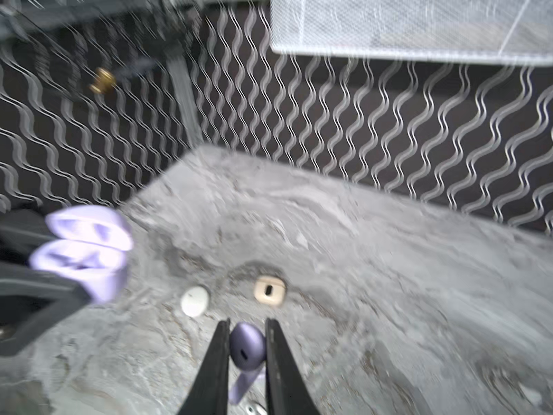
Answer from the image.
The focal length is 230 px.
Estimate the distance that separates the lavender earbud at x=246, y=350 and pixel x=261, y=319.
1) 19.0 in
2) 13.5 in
2
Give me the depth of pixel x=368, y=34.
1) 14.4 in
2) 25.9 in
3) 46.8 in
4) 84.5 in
1
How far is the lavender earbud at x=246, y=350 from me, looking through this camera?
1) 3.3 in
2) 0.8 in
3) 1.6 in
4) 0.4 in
1
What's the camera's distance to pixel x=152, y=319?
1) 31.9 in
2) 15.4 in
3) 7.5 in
2
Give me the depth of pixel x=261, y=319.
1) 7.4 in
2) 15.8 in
2
